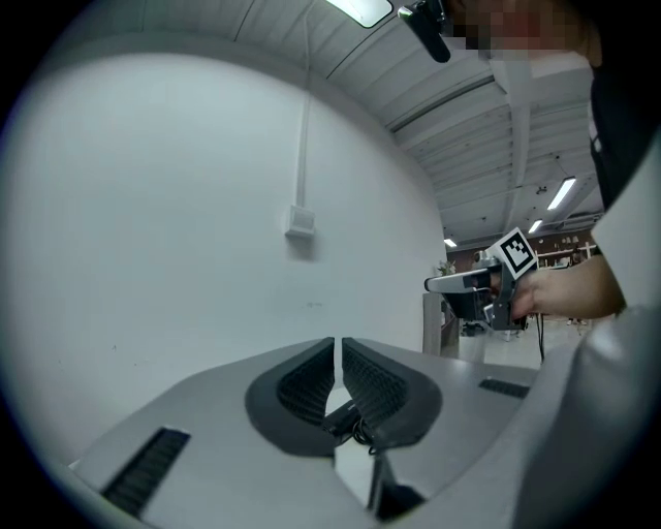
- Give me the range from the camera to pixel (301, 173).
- Roughly 0.533 meters.
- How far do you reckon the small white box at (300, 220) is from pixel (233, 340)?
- Roughly 0.388 meters.
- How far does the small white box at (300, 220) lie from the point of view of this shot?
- Roughly 0.465 meters.
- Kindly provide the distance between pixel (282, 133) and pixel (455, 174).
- Roughly 2.424 meters.
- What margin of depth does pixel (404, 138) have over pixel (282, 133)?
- Roughly 0.685 meters.
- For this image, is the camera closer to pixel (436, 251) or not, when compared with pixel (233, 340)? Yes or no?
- No.
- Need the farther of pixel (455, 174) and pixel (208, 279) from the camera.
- Pixel (455, 174).
